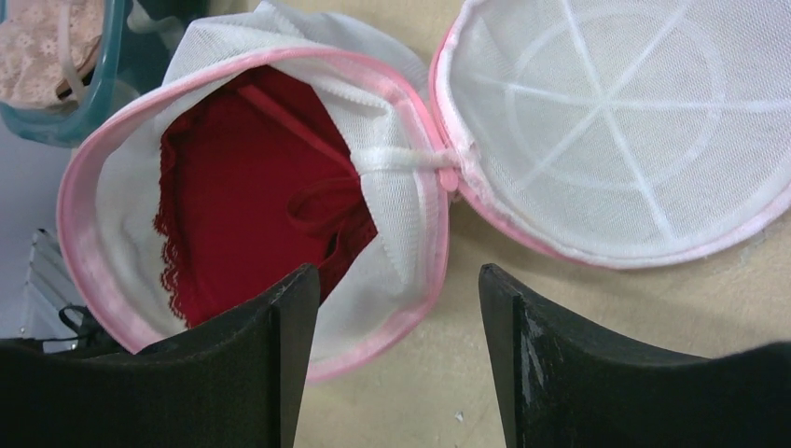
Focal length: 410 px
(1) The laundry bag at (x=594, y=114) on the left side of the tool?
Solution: No.
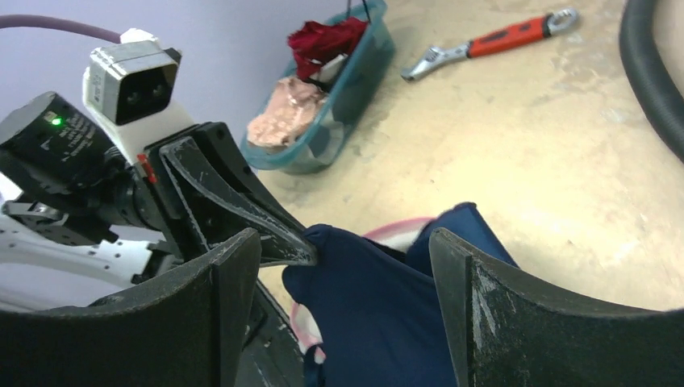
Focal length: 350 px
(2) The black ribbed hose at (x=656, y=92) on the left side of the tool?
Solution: No.
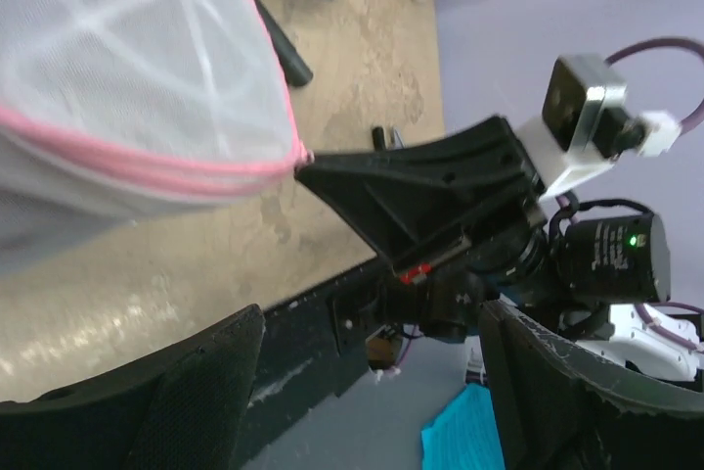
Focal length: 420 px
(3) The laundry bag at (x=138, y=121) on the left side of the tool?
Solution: Yes.
